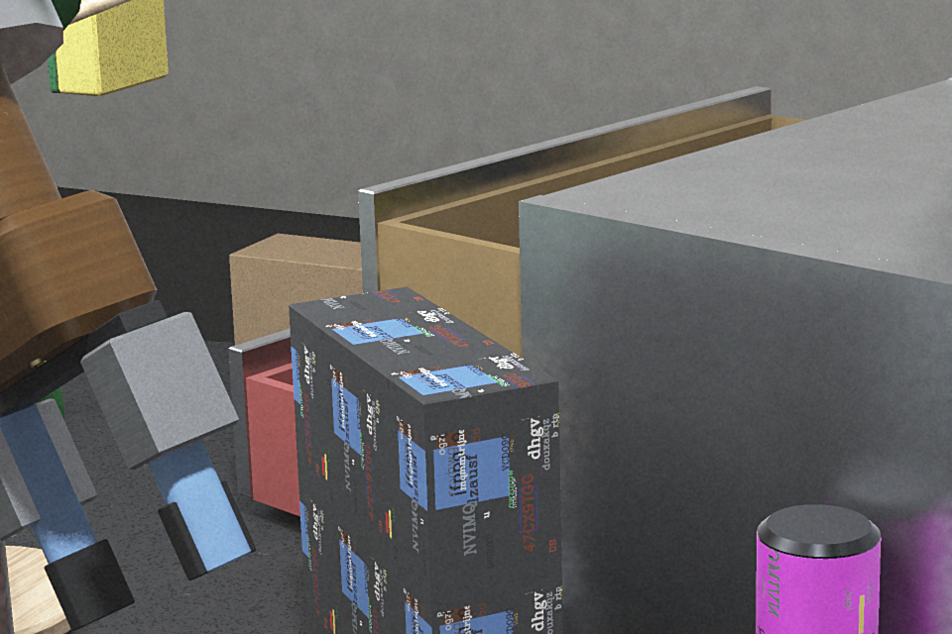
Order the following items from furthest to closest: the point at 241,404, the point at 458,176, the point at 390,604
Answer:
the point at 241,404 > the point at 458,176 > the point at 390,604

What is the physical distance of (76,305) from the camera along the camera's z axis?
59.7 centimetres

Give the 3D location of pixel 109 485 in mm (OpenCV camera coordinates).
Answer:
(-234, 108, 1360)

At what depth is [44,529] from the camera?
2.149 feet

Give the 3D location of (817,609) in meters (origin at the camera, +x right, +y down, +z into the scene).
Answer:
(0.145, 0.125, 0.904)

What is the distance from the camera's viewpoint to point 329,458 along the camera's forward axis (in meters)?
0.975

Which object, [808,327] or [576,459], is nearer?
[808,327]

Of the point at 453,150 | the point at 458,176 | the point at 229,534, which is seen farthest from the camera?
the point at 453,150

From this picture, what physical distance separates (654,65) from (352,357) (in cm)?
385.0

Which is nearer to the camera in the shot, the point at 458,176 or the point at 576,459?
the point at 576,459

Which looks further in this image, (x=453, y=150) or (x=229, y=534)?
(x=453, y=150)

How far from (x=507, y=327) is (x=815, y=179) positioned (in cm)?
17.5

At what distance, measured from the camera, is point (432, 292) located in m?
1.135

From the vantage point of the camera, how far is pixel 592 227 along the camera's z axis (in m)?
1.010

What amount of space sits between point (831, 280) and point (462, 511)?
0.628 feet

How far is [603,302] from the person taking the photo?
1.017m

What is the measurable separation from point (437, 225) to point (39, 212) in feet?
1.915

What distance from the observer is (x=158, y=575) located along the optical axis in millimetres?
1222

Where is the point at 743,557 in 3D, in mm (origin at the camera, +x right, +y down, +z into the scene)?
(125, 112, 993)

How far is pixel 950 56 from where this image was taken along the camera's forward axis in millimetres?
4391

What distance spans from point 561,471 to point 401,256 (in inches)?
6.34

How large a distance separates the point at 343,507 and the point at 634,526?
155 millimetres

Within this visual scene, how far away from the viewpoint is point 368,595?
3.128 feet
